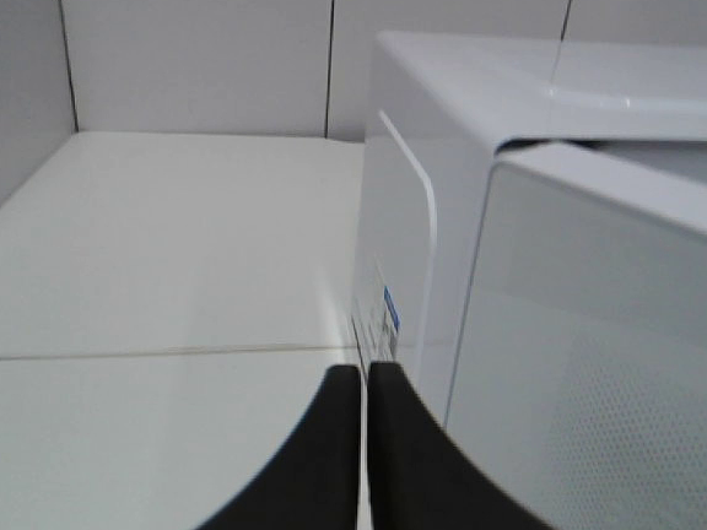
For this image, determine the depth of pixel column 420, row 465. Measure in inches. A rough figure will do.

approximately 3 inches

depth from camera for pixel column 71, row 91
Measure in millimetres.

approximately 801 millimetres

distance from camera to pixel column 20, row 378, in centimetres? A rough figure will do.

approximately 42 centimetres

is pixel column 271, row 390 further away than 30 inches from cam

nope

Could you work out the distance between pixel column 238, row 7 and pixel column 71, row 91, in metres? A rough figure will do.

approximately 0.25 metres

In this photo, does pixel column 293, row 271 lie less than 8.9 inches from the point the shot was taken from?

nope

